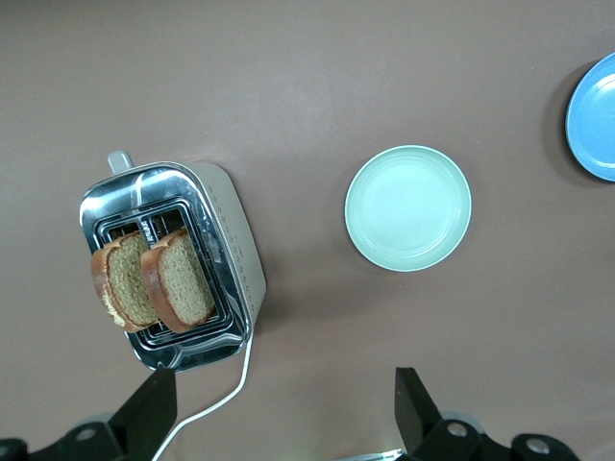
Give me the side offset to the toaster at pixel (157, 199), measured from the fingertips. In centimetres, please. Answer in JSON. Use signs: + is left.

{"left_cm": 16.1}

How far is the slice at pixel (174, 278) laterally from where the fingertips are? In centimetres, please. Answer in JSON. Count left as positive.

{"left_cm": 13.8}

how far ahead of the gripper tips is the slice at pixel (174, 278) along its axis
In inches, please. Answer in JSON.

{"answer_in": 9.5}

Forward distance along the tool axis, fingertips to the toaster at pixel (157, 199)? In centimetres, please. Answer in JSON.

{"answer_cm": 25.7}

